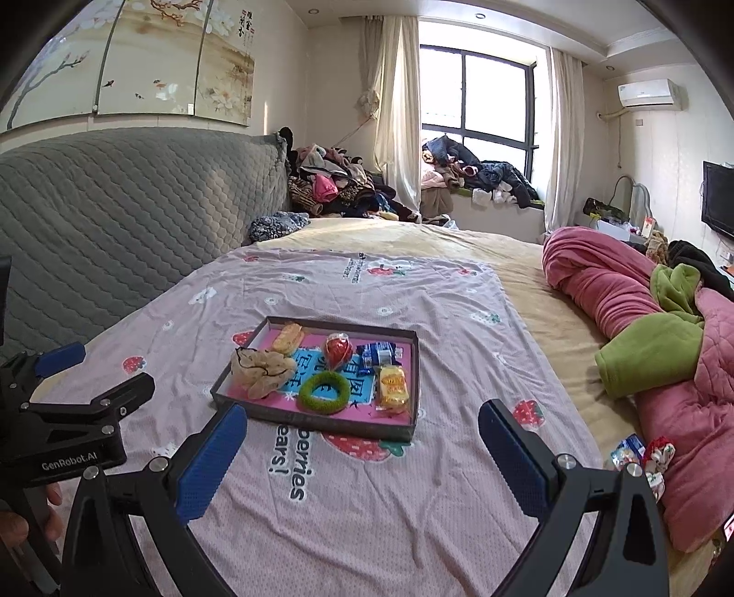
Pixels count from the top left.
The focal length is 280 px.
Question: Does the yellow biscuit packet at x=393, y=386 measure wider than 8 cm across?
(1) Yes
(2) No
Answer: (2)

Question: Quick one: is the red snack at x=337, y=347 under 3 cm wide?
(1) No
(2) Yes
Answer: (1)

